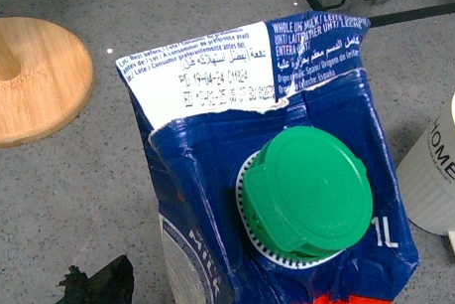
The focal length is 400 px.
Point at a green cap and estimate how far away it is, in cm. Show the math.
Position in the image: (305, 193)
Endpoints: (262, 149), (351, 245)
Apparent size = sqrt((351 - 262)**2 + (245 - 149)**2) = 131 px
Physical size ~ 2.9 cm
Distance = focal length * physical size / apparent size = 400 * 2.9 / 131 = 8.9 cm
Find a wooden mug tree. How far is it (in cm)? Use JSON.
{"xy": [17, 75], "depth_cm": 32.1}
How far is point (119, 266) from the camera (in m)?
0.093
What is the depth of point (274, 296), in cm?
9.3
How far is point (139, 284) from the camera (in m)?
0.269
